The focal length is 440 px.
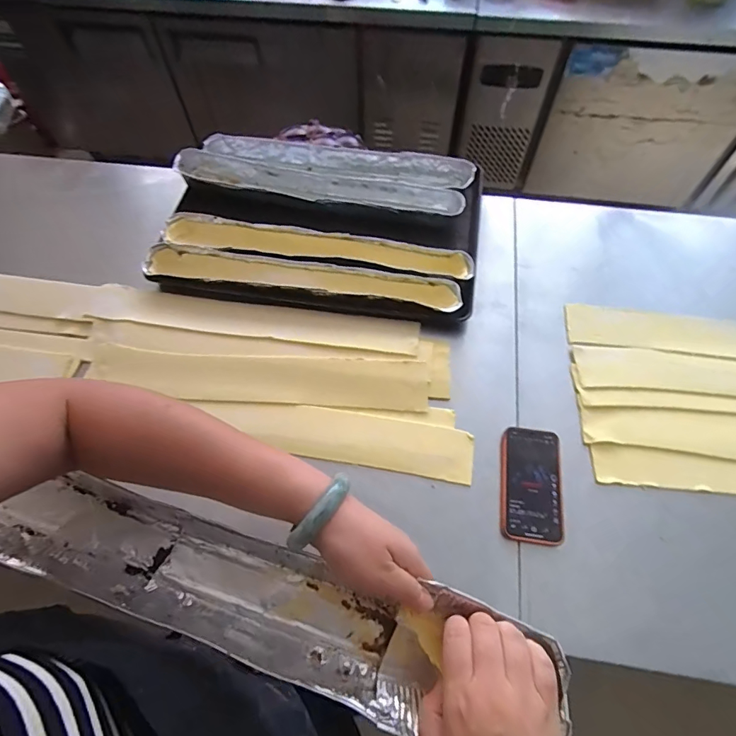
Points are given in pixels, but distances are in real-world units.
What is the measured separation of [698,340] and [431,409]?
0.473 m

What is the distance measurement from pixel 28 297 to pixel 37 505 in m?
0.557

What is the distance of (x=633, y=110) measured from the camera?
5.253ft

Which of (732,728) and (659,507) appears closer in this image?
(659,507)

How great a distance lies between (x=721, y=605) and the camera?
1.802ft

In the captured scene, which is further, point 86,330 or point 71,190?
point 71,190

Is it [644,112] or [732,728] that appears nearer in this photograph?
[644,112]

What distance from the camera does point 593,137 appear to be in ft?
5.528

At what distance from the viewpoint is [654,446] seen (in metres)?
0.658

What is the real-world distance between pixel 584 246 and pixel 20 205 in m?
1.267

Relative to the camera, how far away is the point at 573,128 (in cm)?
167.7

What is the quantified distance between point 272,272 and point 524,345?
18.30 inches

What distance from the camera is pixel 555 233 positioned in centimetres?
87.2

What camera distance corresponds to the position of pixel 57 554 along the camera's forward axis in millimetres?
376

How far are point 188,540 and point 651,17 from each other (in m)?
2.096

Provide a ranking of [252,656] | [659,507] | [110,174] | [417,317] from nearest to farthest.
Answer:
[252,656]
[659,507]
[417,317]
[110,174]

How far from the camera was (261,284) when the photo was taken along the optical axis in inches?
30.80

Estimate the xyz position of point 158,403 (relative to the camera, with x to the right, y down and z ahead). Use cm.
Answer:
(-16.4, 2.7, 34.1)

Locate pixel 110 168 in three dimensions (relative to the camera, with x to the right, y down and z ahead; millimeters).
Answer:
(-563, -436, 953)

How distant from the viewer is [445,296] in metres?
0.767

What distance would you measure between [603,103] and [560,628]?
5.861 feet

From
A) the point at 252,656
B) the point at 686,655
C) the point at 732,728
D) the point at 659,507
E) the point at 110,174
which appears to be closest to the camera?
the point at 252,656

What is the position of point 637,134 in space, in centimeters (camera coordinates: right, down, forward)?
(102.8, -88.9, 165.2)
